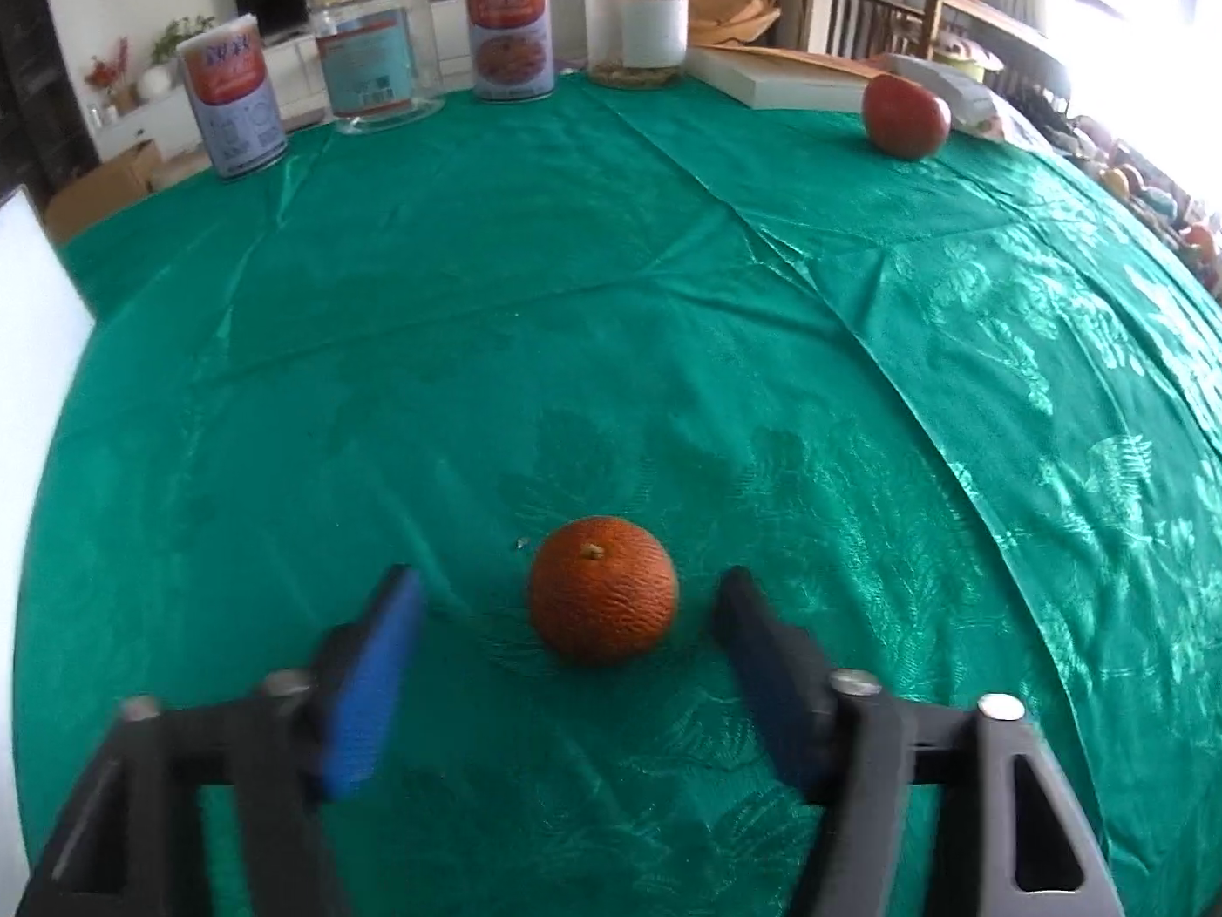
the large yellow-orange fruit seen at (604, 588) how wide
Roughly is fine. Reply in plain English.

Something like 31 mm.

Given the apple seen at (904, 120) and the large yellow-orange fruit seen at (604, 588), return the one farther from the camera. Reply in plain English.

The apple lies farther out.

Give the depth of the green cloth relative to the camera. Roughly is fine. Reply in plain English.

Roughly 146 mm.

